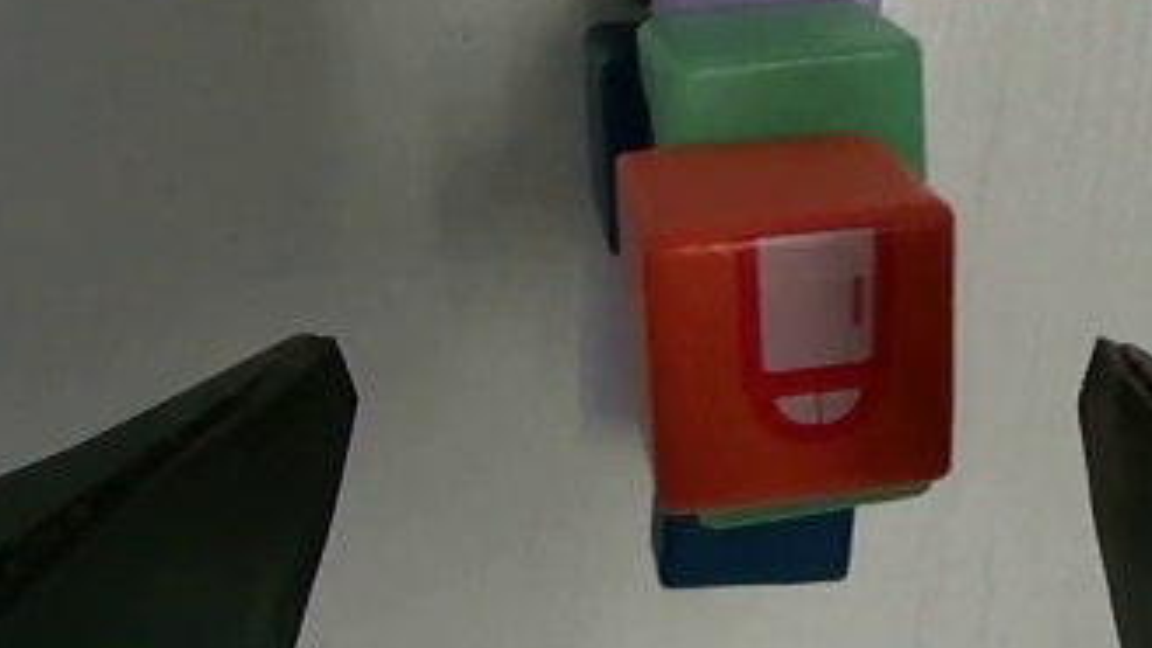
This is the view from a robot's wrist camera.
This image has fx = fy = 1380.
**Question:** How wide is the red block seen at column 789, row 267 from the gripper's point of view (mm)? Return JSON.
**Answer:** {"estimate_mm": 30}

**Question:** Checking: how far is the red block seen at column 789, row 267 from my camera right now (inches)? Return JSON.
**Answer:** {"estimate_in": 5.0}

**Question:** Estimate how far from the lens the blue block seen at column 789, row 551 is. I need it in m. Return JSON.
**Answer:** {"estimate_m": 0.207}

